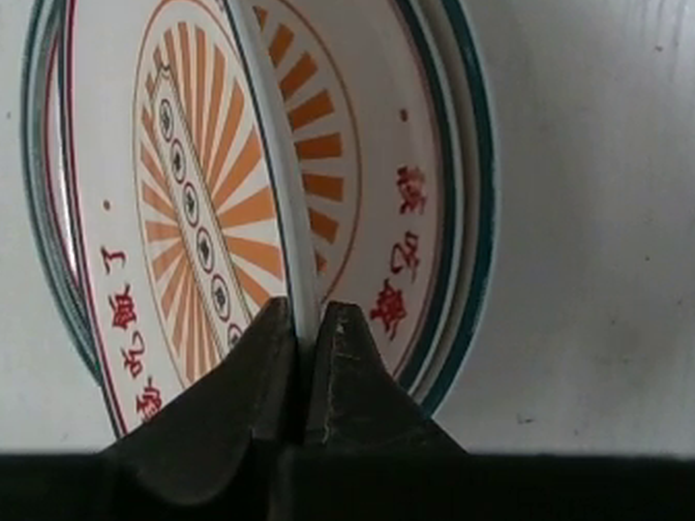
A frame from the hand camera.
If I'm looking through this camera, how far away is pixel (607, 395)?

0.193 m

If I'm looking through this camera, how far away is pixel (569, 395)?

0.199 m

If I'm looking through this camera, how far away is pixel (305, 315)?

0.129 m

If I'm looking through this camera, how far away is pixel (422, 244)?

0.198 m

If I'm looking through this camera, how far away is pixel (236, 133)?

0.176 m

